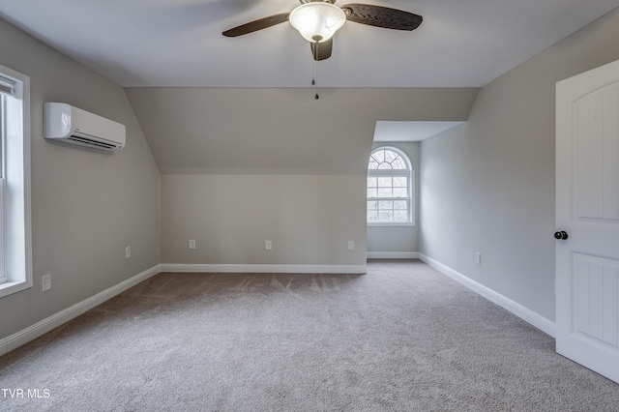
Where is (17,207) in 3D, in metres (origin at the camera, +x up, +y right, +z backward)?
(-0.01, -2.17, -2.17)

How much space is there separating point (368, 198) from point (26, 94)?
454 cm

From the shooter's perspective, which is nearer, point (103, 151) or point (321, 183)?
point (103, 151)

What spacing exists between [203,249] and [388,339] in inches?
116

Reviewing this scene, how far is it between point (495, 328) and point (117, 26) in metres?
3.80

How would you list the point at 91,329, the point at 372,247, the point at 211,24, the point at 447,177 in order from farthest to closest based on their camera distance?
the point at 372,247, the point at 447,177, the point at 91,329, the point at 211,24

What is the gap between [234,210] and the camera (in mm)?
4230

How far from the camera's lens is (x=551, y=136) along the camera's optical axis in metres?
2.38

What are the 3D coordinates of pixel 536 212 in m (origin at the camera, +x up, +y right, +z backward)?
(-0.05, 1.98, -2.55)

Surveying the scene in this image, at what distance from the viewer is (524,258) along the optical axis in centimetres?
268

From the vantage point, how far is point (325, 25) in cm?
154

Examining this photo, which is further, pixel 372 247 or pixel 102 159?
pixel 372 247

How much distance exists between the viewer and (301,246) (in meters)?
4.23

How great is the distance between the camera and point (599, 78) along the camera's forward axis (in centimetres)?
183

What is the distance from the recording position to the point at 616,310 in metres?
1.76

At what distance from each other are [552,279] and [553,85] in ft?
5.15

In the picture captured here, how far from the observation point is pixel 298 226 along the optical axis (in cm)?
423

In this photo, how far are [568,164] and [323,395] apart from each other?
2211 millimetres

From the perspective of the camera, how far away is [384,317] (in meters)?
2.70

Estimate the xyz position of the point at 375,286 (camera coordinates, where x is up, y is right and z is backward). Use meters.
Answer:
(-1.00, 0.82, -3.61)

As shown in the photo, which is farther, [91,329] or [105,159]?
[105,159]

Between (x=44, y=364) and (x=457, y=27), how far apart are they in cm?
367

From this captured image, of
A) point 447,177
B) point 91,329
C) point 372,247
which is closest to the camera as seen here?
point 91,329
